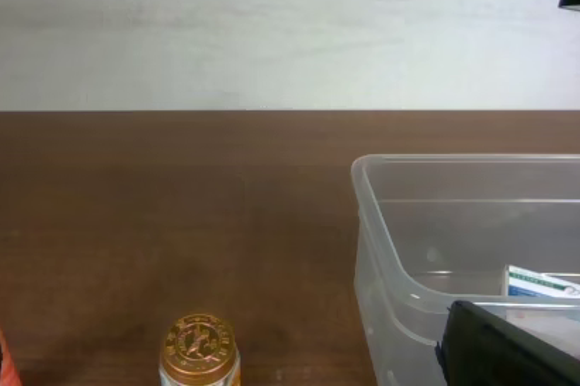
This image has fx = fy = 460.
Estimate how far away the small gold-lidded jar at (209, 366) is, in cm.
24.5
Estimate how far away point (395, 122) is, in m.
0.599
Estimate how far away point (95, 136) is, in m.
0.590
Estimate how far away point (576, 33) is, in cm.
56.3
